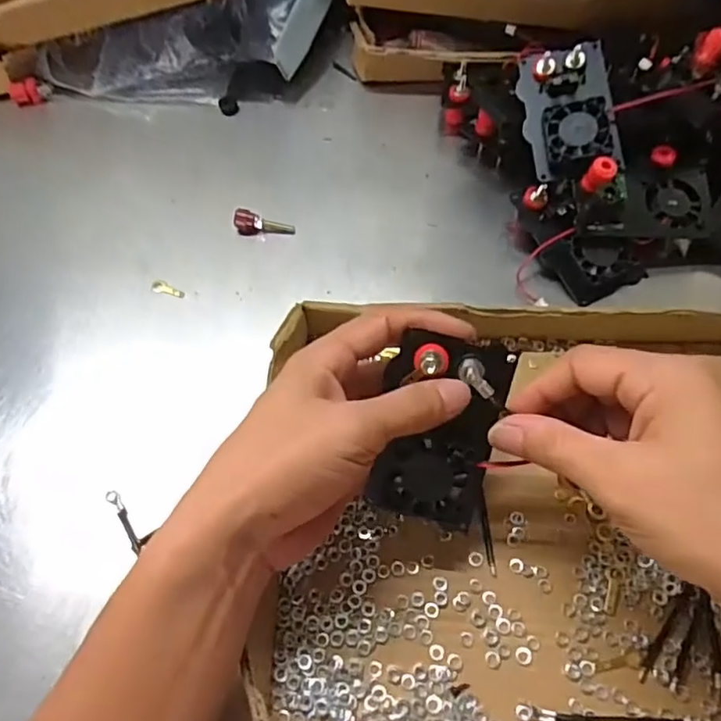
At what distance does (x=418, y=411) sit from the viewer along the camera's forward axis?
24.6 centimetres

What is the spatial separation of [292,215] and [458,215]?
0.123 meters

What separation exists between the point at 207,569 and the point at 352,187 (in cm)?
32.2

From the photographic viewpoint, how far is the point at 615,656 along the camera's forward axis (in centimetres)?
27.6

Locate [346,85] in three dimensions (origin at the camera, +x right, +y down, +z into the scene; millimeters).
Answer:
(-12, -236, 523)

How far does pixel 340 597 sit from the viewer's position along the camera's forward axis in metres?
0.293

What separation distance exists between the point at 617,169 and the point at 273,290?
0.778ft

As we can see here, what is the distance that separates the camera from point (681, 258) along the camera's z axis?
397mm

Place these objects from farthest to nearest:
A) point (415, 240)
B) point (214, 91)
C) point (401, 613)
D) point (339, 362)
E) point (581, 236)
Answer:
1. point (214, 91)
2. point (415, 240)
3. point (581, 236)
4. point (401, 613)
5. point (339, 362)

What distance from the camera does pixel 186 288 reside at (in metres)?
0.408

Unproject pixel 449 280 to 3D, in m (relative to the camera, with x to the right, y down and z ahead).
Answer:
(0.061, -0.055, 0.412)

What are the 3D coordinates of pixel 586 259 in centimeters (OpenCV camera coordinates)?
(14.6, -6.5, 38.9)

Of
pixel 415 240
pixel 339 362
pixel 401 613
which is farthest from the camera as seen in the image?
pixel 415 240

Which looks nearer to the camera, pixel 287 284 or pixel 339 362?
pixel 339 362

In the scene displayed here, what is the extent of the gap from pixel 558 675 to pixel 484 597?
0.154 ft

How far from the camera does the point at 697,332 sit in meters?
0.349

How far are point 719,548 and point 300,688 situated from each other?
190 millimetres

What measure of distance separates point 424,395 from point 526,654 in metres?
0.139

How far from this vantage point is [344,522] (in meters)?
0.314

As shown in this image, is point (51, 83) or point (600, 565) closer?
point (600, 565)

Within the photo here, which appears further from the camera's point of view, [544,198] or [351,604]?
[544,198]

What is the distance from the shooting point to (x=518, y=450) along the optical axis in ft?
0.838

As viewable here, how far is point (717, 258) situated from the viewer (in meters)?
0.396
